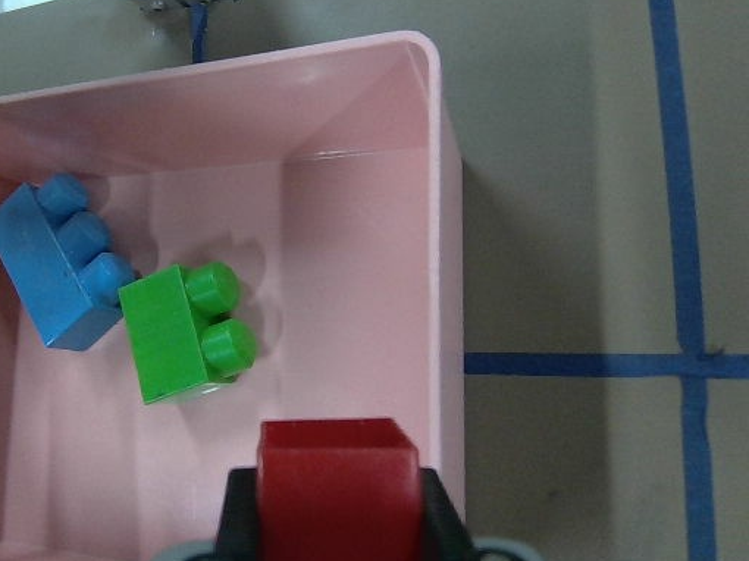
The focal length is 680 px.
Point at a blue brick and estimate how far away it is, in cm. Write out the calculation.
Location: (52, 244)
Endpoints: (23, 186), (102, 333)
Span in pixels = √((102 − 23)² + (333 − 186)²) = 167 px
True span ≈ 10.0 cm
Distance from the camera = focal length × true span / span in pixels = 680 × 10.0 / 167 = 40.7 cm
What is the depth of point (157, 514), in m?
0.370
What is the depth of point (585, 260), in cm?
30.6
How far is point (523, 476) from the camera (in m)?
0.302
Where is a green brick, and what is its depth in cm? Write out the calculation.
Location: (193, 350)
Endpoints: (173, 266), (204, 391)
Span in pixels = √((204 − 173)² + (391 − 266)²) = 129 px
True span ≈ 6.5 cm
Distance from the camera = focal length × true span / span in pixels = 680 × 6.5 / 129 = 34.3 cm
